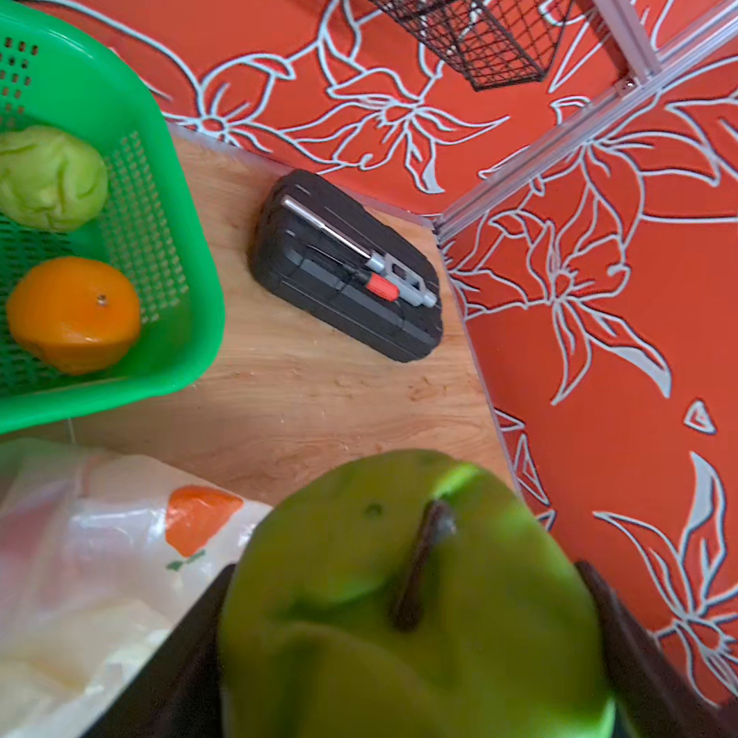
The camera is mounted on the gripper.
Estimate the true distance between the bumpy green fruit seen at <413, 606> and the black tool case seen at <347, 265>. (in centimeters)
44cm
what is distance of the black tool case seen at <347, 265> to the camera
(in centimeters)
Maybe 50cm.
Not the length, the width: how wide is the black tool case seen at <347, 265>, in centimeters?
14cm wide.
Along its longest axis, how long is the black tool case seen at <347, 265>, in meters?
Looks like 0.25m.
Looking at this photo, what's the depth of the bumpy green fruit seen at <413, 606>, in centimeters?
7cm, roughly.
